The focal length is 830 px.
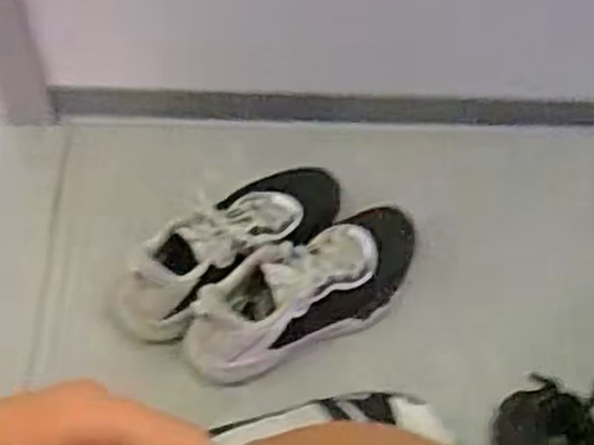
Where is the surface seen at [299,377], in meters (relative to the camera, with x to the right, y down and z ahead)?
(0.003, 0.212, 1.139)

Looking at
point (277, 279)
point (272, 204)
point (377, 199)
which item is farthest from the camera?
point (377, 199)

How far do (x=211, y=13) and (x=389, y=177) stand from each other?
1.089ft

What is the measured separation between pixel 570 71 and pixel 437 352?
41.5 centimetres

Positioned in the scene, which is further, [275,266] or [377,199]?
[377,199]

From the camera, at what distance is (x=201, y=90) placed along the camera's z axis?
1.120 metres

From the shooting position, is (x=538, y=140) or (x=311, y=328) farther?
(x=538, y=140)

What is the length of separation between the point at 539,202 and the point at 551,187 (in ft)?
0.089

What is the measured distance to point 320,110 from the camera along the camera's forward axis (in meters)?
1.142

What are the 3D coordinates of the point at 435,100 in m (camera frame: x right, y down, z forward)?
(0.189, -0.168, 1.134)

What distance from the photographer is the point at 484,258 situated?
111.9 centimetres

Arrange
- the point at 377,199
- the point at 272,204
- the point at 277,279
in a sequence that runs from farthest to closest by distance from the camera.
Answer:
the point at 377,199 > the point at 272,204 > the point at 277,279

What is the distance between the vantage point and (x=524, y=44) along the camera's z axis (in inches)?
40.32

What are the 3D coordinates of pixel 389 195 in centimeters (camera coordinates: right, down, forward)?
(12.5, -3.7, 112.8)

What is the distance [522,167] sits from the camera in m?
1.140

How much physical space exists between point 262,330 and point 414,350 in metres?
0.323

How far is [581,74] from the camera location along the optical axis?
3.575ft

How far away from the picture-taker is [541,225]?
1124 mm

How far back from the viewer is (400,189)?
1.128 metres

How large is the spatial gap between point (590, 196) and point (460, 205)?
17.8 centimetres

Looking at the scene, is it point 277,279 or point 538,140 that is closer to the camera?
point 277,279

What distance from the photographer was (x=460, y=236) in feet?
3.677
